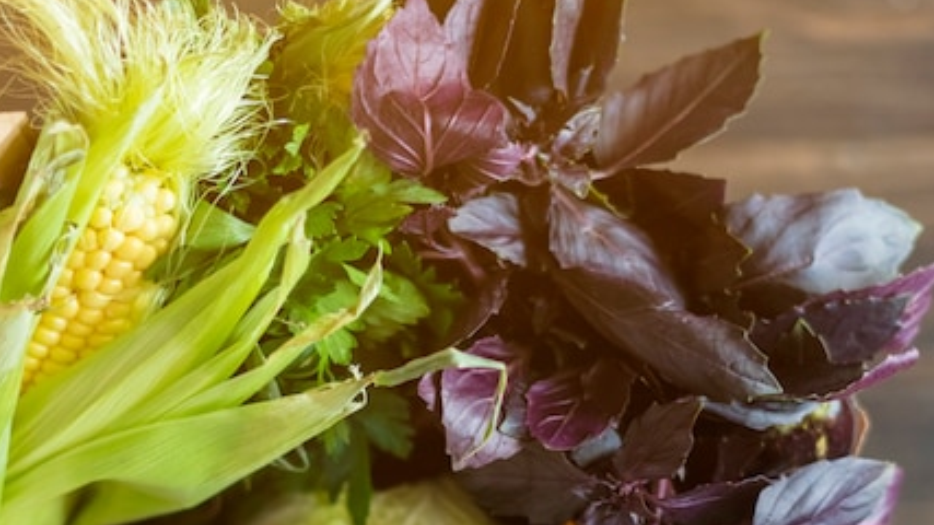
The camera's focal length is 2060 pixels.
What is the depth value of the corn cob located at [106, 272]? approx. 53.7 cm
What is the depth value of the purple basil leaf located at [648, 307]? approx. 53.6 cm
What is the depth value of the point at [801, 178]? approx. 75.2 cm
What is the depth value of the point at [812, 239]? approx. 57.2 cm
